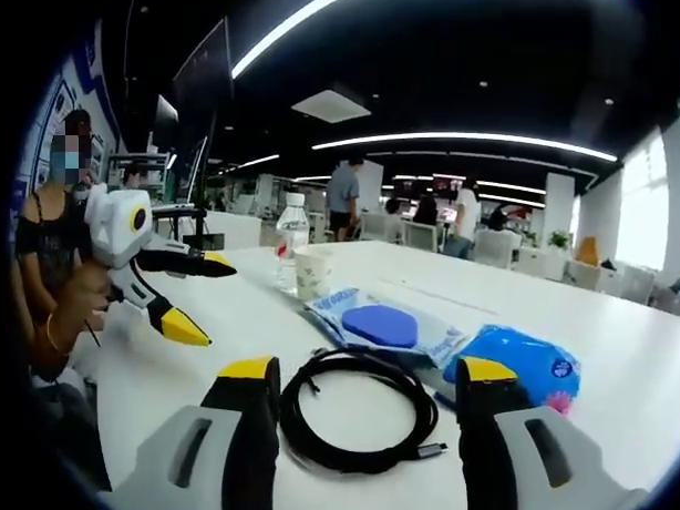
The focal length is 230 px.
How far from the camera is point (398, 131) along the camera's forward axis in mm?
4250

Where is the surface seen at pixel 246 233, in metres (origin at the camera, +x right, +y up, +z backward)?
(-0.934, 0.213, -2.203)

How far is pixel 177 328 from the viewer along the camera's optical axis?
0.16m

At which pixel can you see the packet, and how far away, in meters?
[378,326], 0.288 meters

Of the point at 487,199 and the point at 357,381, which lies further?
the point at 487,199

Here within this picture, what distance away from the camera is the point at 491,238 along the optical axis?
2390mm

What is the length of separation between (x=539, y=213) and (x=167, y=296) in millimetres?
5922

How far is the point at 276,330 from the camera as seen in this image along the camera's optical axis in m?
0.29

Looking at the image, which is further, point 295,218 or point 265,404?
point 295,218

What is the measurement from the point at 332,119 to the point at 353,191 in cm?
220.3

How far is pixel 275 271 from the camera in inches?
21.72

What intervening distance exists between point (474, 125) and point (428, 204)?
2.45m

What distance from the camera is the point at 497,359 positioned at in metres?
0.15

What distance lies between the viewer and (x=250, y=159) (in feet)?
17.27

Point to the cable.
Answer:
(360, 408)

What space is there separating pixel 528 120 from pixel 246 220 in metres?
4.43

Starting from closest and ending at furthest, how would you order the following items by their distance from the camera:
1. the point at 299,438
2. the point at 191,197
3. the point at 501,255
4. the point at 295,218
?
the point at 299,438, the point at 295,218, the point at 191,197, the point at 501,255

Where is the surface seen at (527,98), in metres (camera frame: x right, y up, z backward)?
(2.582, 2.282, -1.948)

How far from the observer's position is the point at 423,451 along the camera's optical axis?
0.376 feet
